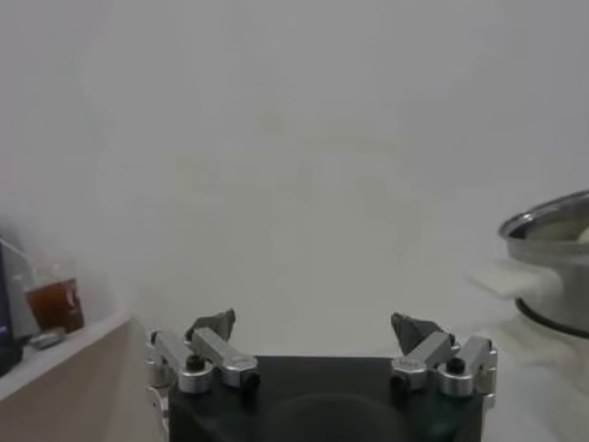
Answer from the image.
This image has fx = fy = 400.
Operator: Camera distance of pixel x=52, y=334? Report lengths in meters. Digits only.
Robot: 0.618
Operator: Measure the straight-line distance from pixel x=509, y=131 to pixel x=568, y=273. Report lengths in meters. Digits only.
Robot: 0.449
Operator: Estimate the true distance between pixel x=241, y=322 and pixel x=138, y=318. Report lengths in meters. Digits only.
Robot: 0.203
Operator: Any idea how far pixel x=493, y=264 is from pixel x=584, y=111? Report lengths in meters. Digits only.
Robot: 0.463
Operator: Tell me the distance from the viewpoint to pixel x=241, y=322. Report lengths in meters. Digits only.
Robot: 0.735
